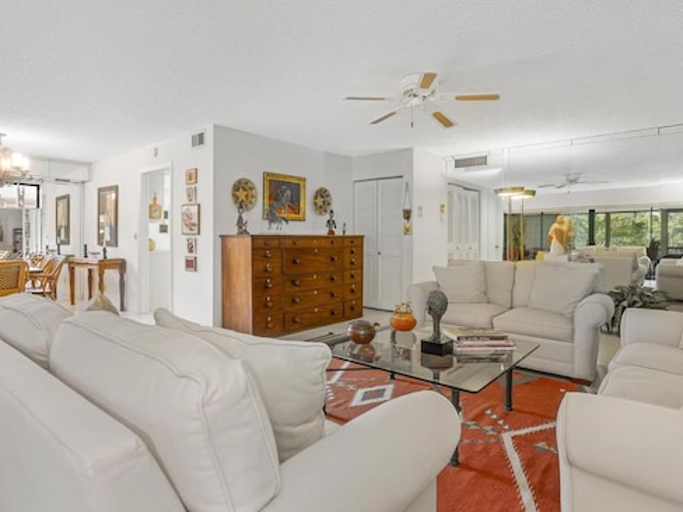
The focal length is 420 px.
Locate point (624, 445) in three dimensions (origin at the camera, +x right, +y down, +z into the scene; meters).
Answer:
(0.73, 0.49, 1.15)

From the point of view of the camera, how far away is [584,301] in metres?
3.29

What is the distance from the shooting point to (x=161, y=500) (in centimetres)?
66

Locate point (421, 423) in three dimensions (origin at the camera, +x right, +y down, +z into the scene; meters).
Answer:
(0.21, 0.45, 1.14)

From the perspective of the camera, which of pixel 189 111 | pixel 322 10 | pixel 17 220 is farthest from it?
pixel 17 220

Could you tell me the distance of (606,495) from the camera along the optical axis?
4.04 feet

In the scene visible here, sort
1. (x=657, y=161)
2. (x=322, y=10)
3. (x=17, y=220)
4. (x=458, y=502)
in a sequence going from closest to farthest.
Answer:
(x=458, y=502)
(x=322, y=10)
(x=657, y=161)
(x=17, y=220)

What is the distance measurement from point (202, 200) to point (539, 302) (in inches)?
141

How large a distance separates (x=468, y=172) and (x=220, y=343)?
6.19 meters

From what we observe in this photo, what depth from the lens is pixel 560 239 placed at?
6035 mm

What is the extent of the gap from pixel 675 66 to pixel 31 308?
13.9ft

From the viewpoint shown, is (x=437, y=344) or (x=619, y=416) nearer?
(x=619, y=416)

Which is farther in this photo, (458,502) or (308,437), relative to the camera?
(458,502)

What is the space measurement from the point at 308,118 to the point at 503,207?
146 inches

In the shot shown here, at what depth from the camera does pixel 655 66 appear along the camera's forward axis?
322 cm

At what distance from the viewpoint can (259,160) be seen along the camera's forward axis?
510 centimetres

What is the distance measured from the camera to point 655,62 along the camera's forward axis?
3.14 meters

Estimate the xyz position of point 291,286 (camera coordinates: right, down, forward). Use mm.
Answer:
(-572, 337, 4701)

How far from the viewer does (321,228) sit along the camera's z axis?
6095 mm

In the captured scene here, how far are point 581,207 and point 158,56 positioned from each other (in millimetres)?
5709

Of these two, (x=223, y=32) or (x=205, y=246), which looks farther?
(x=205, y=246)

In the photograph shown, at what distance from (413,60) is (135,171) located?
443 cm

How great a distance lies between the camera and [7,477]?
95 cm
